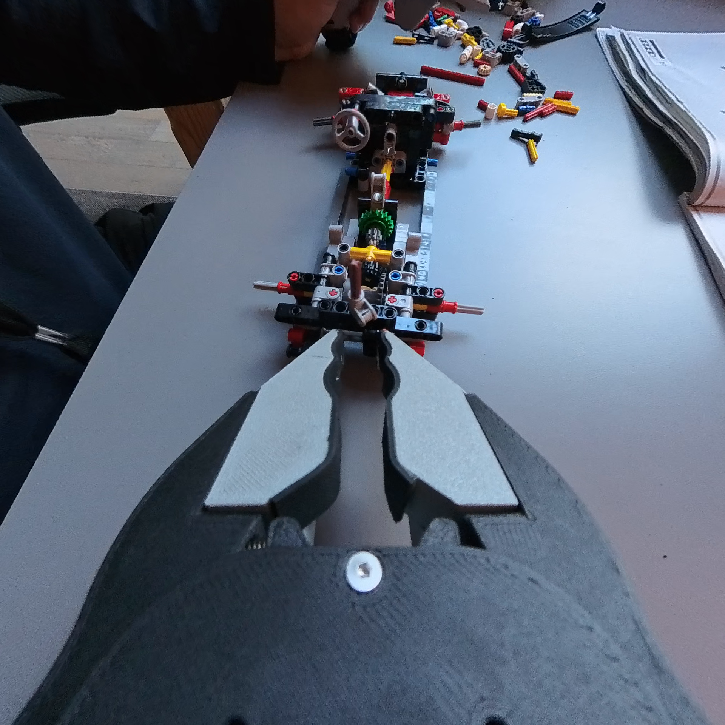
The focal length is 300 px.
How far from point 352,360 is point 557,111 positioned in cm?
30.3

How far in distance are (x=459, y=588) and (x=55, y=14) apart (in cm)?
43.6

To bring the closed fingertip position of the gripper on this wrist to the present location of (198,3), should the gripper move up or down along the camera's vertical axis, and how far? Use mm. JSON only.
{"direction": "up", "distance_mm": 276}

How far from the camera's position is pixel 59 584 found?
0.446ft

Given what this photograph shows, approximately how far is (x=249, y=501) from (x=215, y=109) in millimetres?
1147

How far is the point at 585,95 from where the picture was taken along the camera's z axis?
0.282 meters

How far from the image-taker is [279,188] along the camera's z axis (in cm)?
23.8

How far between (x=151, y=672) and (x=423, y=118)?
265mm

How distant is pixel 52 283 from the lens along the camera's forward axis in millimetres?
196

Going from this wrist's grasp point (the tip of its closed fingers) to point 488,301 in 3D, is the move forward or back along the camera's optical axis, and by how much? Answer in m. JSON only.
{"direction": "forward", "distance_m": 0.042}

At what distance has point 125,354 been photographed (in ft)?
0.596

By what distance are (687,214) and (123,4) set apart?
0.456 metres

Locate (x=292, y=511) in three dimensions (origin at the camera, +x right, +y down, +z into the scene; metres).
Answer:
(-0.015, 0.032, 0.066)

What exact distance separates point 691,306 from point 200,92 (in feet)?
1.445

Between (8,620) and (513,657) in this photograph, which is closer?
(513,657)

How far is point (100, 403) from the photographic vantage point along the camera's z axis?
0.556 feet

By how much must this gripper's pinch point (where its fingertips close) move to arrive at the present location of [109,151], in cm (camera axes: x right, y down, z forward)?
(-117.2, -96.6, 125.8)

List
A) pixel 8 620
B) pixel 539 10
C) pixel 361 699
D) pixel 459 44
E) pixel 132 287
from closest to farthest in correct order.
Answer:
1. pixel 361 699
2. pixel 8 620
3. pixel 132 287
4. pixel 459 44
5. pixel 539 10

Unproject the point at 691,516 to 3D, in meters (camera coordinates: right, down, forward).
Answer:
(0.156, 0.073, 0.144)

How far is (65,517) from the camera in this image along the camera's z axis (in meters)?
0.147

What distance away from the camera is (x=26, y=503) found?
0.149m

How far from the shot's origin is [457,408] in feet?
0.293

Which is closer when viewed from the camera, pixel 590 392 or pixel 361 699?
pixel 361 699

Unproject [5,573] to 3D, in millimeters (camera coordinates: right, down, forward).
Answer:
(-161, 96, 138)

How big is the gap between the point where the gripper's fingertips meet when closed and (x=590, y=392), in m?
0.132

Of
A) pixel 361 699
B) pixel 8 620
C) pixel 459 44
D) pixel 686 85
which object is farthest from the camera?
pixel 459 44
